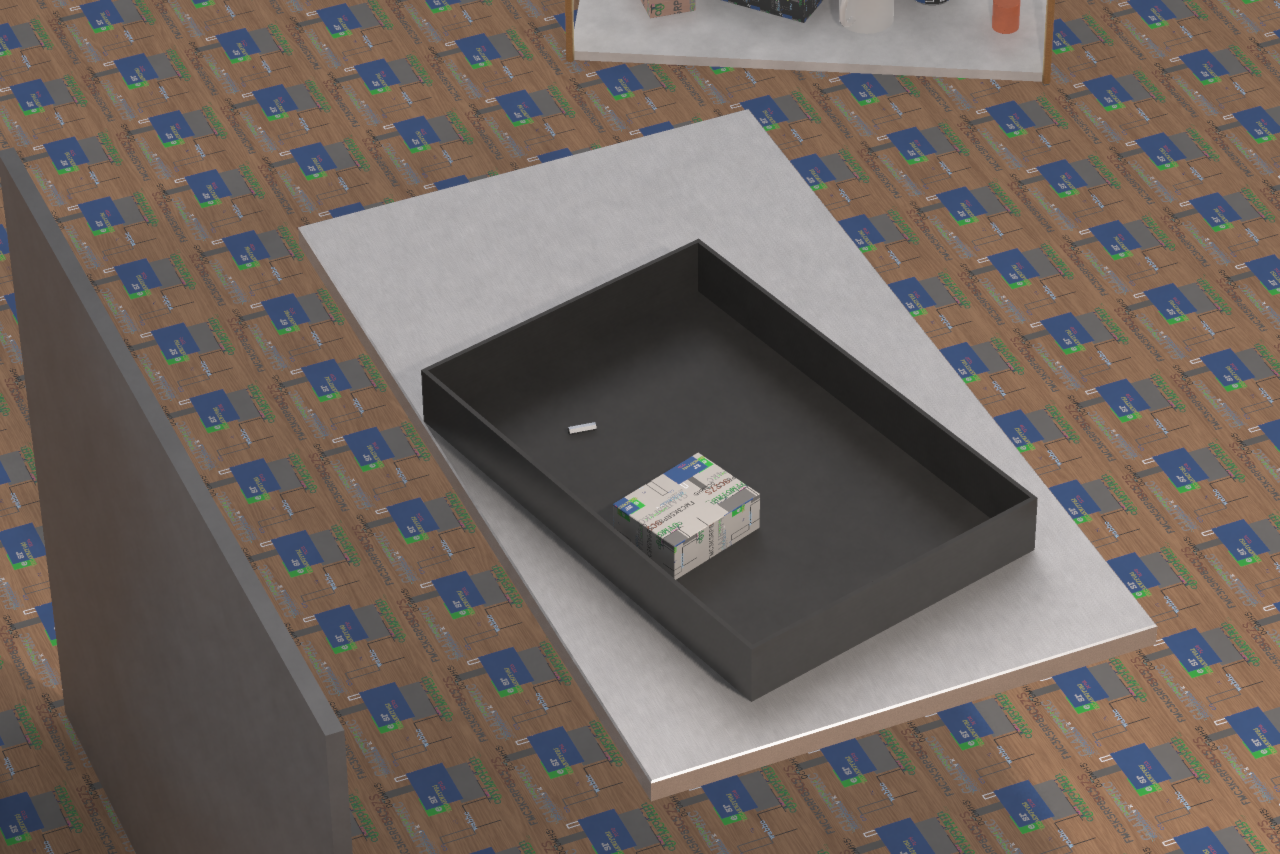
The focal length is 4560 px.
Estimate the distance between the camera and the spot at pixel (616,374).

527 cm

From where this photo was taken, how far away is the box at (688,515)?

499 cm

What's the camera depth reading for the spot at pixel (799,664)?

486 cm

